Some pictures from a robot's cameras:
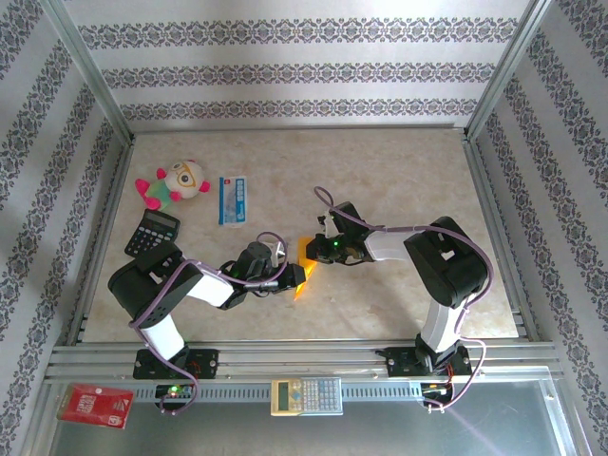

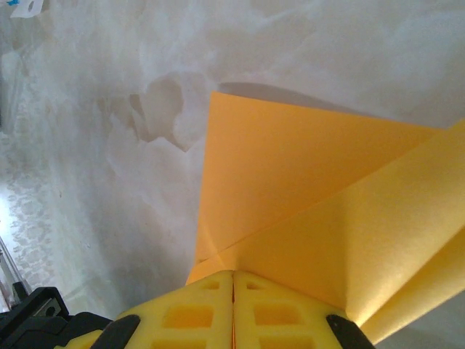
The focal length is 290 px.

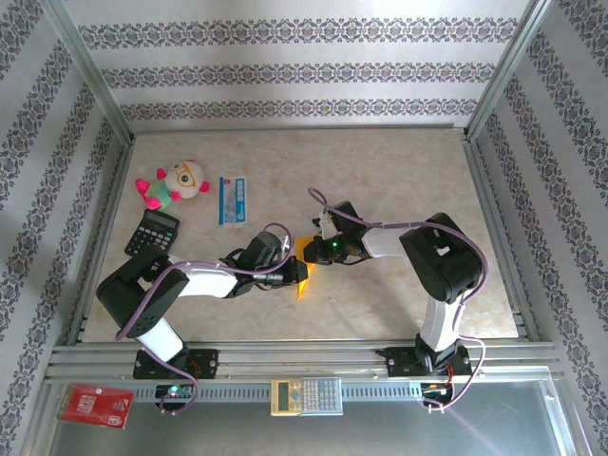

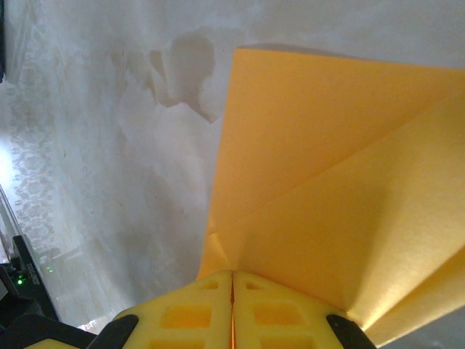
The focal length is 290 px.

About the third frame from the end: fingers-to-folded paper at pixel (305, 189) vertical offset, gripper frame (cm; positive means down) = -3.8
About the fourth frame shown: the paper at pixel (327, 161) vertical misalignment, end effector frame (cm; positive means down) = -4.6
